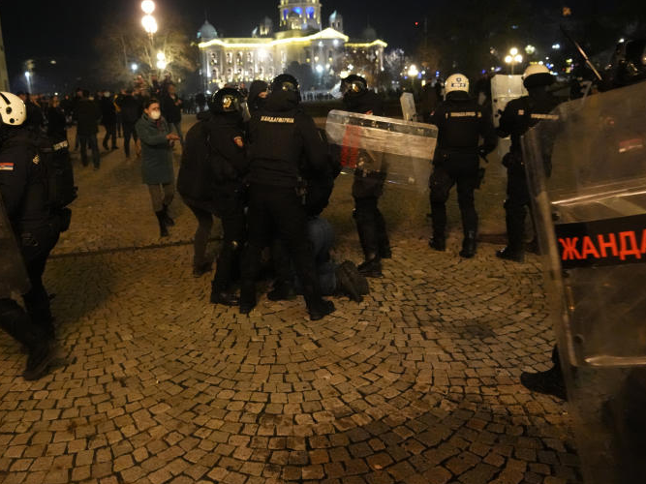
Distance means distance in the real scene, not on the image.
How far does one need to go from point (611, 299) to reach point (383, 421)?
1959 mm

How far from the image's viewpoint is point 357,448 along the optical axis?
307cm

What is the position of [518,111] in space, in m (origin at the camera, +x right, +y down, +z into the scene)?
(2.13, -1.42, 5.68)

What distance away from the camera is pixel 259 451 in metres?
3.09

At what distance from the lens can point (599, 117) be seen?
5.78 feet

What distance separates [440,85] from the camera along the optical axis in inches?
543

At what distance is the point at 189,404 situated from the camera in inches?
143

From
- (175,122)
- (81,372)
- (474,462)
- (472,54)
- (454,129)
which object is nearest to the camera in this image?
(474,462)

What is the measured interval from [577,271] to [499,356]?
8.31 ft

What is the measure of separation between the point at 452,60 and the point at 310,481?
58293 millimetres

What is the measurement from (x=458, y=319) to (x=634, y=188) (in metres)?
3.22

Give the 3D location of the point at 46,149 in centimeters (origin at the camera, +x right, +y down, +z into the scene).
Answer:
(-205, -69, 402)

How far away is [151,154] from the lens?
23.6ft

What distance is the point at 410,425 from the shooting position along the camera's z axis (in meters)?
3.26

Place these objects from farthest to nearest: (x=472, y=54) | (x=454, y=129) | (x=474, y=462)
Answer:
(x=472, y=54)
(x=454, y=129)
(x=474, y=462)

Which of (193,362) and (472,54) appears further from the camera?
(472,54)

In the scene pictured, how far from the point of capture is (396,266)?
610 cm

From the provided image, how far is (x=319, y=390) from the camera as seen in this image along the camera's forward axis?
369 cm

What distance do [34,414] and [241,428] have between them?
1.42 m

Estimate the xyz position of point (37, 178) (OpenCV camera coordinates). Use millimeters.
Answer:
(-2057, -461, 3916)

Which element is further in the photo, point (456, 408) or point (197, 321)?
point (197, 321)

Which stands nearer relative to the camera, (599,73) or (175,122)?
(599,73)

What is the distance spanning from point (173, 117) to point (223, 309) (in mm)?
11004
